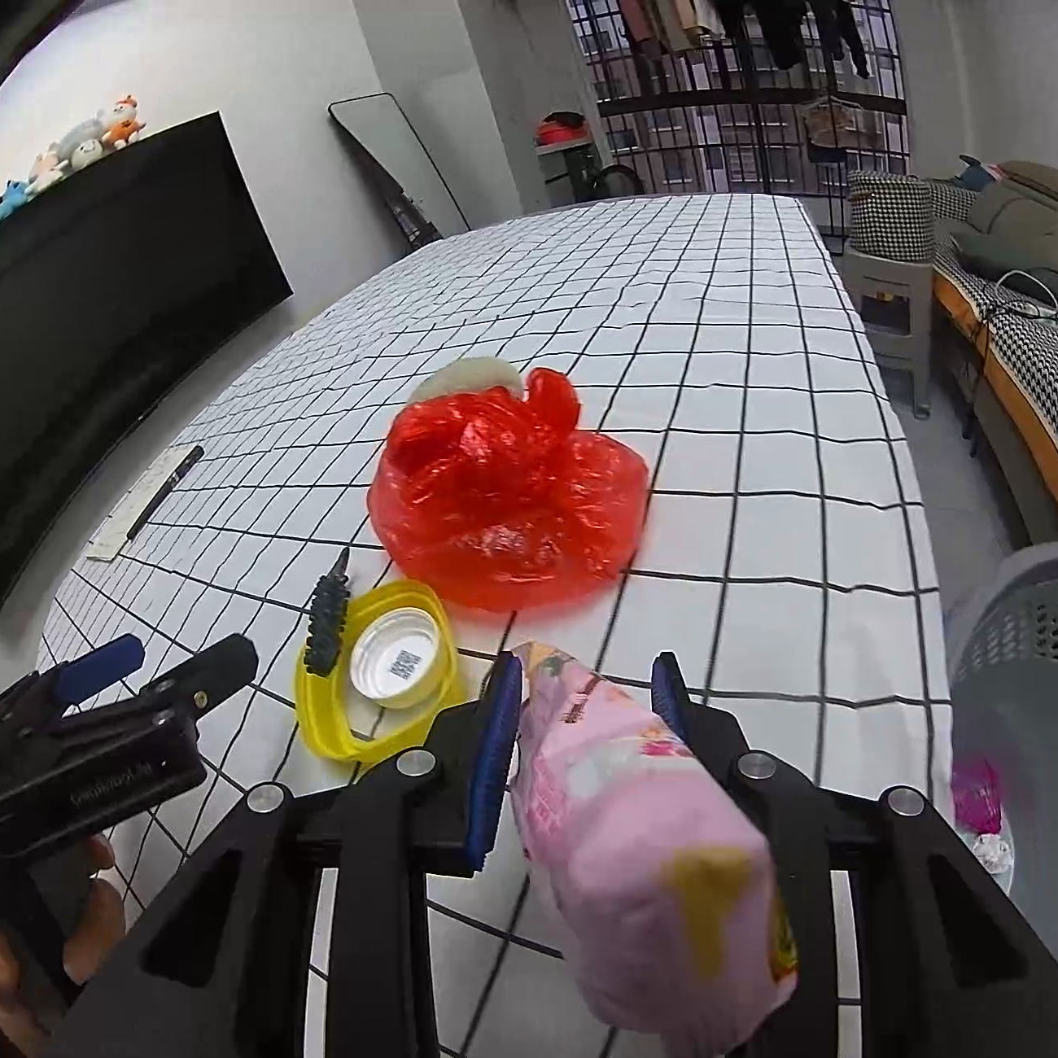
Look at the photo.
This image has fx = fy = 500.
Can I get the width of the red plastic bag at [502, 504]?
Approximately 11.2 cm.

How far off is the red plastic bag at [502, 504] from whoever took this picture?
Approximately 18.0 cm.

